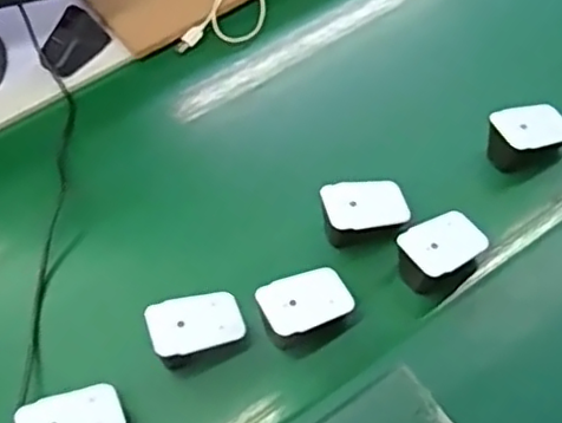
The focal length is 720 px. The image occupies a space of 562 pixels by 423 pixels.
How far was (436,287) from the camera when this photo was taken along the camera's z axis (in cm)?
57.0

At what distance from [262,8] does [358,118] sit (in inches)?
6.50

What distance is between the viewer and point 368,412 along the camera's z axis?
0.50 metres

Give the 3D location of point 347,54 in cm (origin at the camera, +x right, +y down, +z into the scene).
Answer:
(6.8, -15.9, 73.2)

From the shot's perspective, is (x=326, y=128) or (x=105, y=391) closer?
(x=105, y=391)

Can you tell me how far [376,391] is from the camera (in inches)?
20.27

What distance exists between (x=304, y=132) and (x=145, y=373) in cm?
27.6

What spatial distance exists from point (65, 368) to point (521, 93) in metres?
0.47

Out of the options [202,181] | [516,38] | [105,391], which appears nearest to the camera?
[105,391]

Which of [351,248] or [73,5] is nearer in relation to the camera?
[351,248]

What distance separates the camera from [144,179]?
64.2 cm

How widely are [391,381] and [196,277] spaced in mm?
186

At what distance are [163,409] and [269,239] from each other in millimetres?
172

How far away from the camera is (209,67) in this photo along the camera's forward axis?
72.3 cm

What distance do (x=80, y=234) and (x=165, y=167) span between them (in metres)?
0.10

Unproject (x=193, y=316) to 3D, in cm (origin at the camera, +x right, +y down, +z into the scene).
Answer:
(-6.5, 7.8, 53.8)

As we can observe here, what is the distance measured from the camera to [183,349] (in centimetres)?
52.5

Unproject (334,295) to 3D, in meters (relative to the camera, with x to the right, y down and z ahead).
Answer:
(0.041, 0.064, 0.545)

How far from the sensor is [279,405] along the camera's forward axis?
0.52 m

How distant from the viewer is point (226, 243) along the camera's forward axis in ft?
2.05

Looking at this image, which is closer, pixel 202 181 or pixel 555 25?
pixel 202 181

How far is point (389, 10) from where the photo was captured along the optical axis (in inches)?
29.77

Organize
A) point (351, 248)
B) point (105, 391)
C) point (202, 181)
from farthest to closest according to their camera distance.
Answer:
point (202, 181) > point (351, 248) > point (105, 391)
